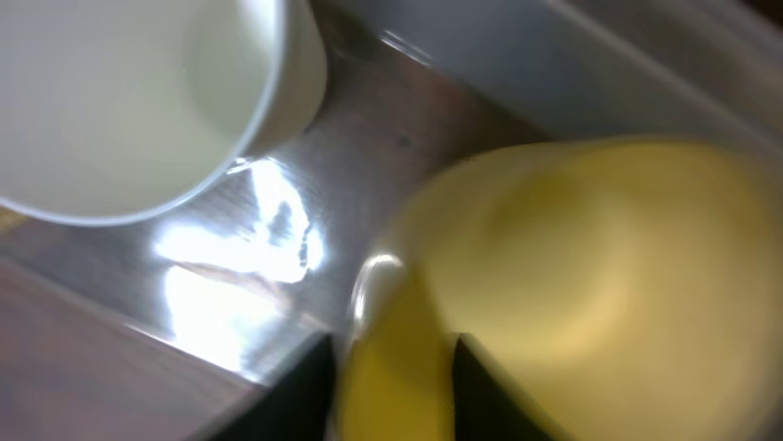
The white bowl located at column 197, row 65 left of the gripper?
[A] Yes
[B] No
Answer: [A] Yes
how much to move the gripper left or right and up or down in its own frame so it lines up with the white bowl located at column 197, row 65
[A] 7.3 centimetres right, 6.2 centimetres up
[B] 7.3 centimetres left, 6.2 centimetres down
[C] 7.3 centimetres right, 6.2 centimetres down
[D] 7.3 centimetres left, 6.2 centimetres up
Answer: [D] 7.3 centimetres left, 6.2 centimetres up
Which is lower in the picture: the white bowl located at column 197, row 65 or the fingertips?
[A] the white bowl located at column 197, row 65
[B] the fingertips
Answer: [B] the fingertips
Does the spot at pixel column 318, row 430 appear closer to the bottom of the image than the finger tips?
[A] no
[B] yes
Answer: [B] yes
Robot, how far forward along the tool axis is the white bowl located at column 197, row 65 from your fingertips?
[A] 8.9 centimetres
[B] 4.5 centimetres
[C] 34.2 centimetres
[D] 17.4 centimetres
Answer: [A] 8.9 centimetres
